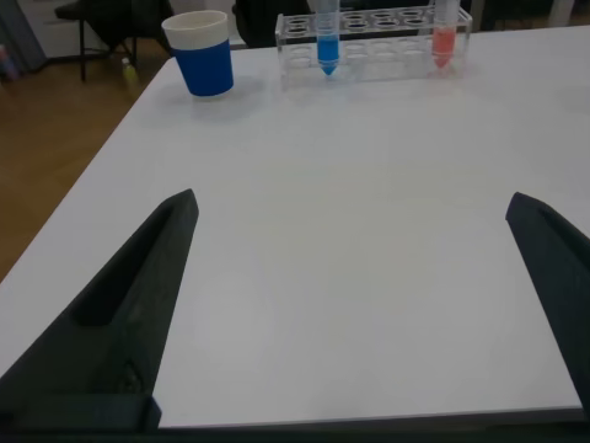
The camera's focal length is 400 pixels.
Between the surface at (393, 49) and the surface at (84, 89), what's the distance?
Looks like 2466 mm.
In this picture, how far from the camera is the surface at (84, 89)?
I'd say 2504 mm.
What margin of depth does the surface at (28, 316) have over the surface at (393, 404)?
Roughly 76 mm.
